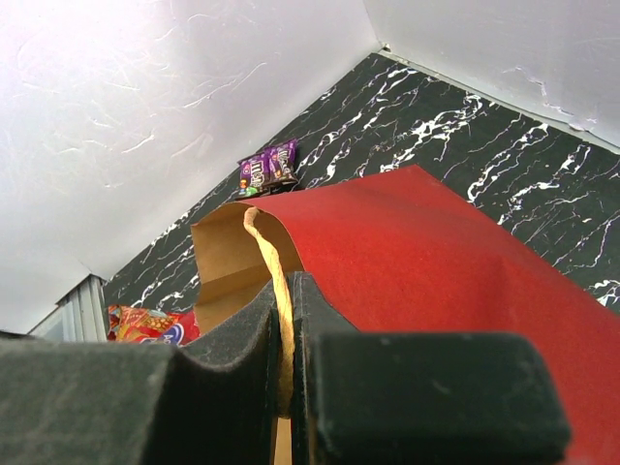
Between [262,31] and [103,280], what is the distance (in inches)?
21.88

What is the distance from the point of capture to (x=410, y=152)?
0.563 metres

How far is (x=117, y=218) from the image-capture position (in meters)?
0.709

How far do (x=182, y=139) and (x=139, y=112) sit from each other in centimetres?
8.3

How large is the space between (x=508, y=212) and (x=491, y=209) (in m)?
0.018

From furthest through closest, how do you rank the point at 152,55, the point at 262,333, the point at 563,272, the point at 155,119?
the point at 155,119, the point at 152,55, the point at 563,272, the point at 262,333

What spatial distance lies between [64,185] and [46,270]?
0.186 m

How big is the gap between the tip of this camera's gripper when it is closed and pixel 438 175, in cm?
42.4

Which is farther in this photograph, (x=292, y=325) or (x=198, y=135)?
(x=198, y=135)

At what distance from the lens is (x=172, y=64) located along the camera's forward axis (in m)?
0.603

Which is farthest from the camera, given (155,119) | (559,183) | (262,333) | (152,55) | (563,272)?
(155,119)

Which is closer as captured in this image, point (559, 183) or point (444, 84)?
point (559, 183)

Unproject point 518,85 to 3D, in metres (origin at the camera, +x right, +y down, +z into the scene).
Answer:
(0.283, -0.204, 0.513)

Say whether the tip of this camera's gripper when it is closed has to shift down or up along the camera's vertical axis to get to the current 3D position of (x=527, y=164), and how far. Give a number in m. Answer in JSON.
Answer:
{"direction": "up", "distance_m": 0.106}

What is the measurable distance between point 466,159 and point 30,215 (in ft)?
2.285

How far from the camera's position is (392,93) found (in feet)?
2.122

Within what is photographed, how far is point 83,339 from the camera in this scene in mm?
677

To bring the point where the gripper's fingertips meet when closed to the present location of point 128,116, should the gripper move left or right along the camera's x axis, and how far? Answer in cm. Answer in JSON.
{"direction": "left", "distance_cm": 28.9}

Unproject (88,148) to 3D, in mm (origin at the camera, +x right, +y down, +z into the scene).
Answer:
(-362, -143, 616)

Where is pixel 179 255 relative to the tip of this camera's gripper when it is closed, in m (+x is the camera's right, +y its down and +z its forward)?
(-0.224, 0.017, 0.526)

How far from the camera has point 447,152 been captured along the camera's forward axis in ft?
1.749

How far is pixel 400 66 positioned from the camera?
676 mm

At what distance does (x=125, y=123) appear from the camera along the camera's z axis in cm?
62.0

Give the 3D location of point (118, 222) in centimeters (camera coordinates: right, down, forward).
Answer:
(-36.2, -2.6, 71.4)

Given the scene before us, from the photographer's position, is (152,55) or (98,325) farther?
(98,325)

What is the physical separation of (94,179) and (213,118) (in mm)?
230

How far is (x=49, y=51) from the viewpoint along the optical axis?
52.1 centimetres
